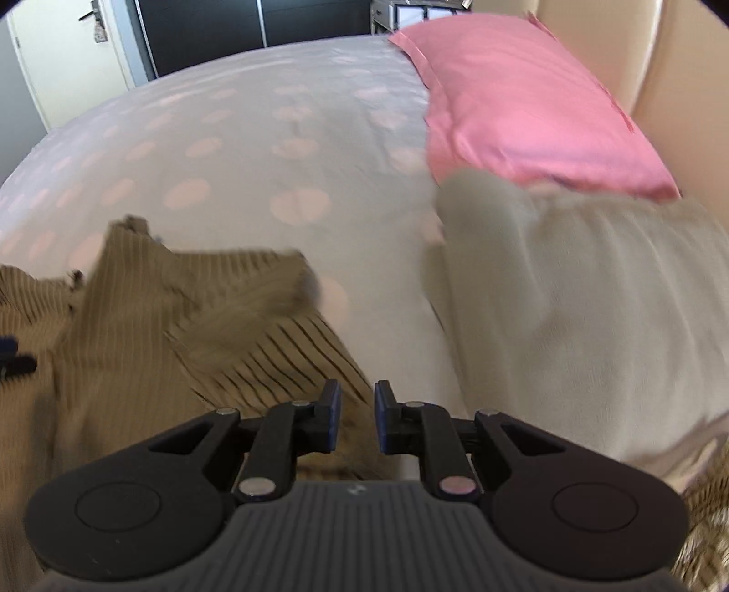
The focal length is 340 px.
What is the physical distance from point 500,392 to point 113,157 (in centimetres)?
80.7

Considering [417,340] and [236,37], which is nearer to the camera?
[417,340]

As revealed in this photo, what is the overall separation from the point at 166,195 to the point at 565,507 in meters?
0.54

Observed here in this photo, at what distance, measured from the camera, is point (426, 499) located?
0.167ft

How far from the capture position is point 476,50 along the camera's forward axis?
0.49 m

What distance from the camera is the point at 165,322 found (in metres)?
0.28

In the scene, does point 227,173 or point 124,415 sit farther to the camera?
point 227,173

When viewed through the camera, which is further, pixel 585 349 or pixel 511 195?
pixel 511 195

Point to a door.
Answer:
[69, 59]

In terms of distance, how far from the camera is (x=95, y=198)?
46.1 cm

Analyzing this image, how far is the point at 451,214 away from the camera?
0.29 m

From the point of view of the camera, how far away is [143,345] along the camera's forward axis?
0.26m

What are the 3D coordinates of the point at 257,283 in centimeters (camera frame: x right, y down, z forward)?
(-8.9, -1.2, 29.4)

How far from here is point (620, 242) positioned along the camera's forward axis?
0.777 ft

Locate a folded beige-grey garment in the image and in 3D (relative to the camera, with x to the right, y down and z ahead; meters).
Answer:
(569, 309), at (0.156, 0.010, 0.210)

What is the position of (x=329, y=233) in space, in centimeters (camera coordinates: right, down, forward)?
(-2.9, -6.9, 36.3)

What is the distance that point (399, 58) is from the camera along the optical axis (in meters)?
0.78

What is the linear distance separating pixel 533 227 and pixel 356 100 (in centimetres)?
49.2

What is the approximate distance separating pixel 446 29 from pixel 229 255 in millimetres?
744
